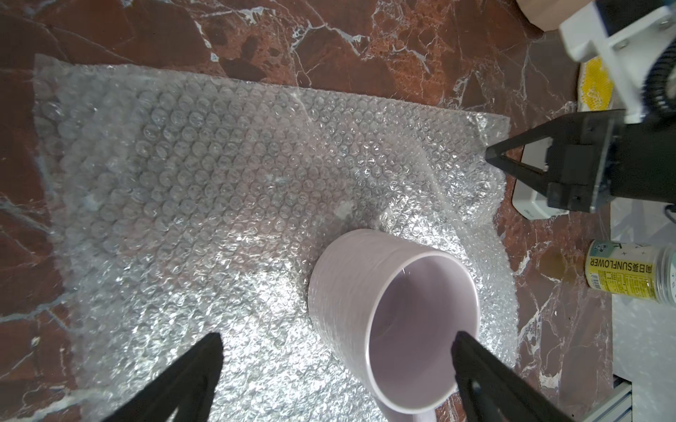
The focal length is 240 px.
- pixel (314, 194) vs pixel (487, 145), which is further away
- Pixel (487, 145)
- Quick one: depth of pixel (155, 315)?
- 157 mm
- Is it the case that pixel (285, 370) lies farther from the camera than pixel (150, 157)?
- Yes
- Looking at this photo, what's the depth of pixel (213, 112)?
- 172 mm
- Depth to pixel (482, 73), please.
- 295 mm
- Estimate, in the real 3D scene, the distance from pixel (487, 145) to pixel (150, 157).
- 348 mm
- Estimate the true distance between pixel (213, 112) and pixel (155, 315).
- 137 mm
